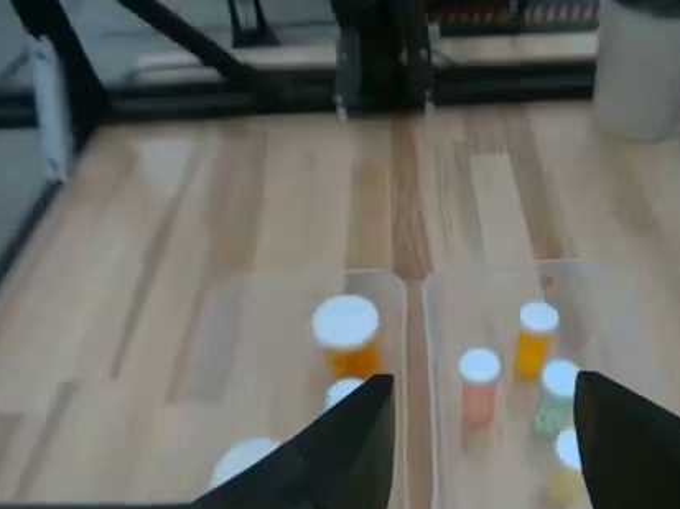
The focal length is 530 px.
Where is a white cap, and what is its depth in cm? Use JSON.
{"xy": [346, 313], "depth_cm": 36.0}
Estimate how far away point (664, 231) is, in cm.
50.7
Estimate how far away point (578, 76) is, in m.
0.665
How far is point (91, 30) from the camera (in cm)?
73.1
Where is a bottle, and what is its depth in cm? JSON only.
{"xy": [537, 312], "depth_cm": 36.4}
